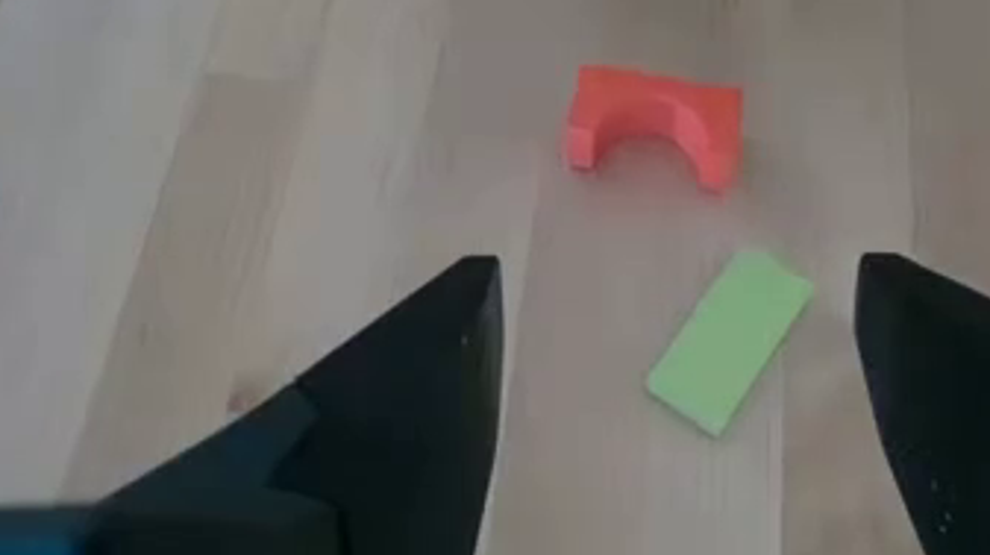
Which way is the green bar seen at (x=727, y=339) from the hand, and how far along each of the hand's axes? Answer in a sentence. The TCP reaches the green bar seen at (x=727, y=339) after a tool-frame translation of 3.3 cm to the right, 12.1 cm down and 18.6 cm forward.
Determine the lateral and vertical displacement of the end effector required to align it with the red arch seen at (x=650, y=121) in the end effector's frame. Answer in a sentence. In the end effector's frame, pointing the fingers straight at the red arch seen at (x=650, y=121) calls for a shift of 0.9 cm to the right and 6.3 cm down.
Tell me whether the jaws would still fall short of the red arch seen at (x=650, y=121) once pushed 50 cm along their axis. no
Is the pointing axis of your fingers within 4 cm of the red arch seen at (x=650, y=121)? no
